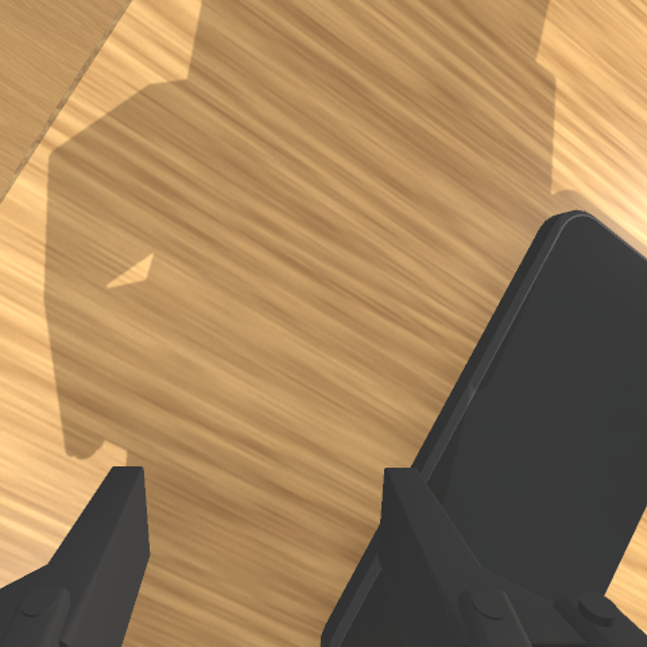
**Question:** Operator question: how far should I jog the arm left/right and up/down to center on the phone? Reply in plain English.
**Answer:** Move the gripper 78 millimetres to the right and 9 millimetres up.

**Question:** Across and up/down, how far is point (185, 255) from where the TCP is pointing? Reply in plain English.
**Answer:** Shift it 19 millimetres to the left and 55 millimetres up.

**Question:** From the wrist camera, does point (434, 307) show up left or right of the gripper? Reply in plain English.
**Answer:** Right!

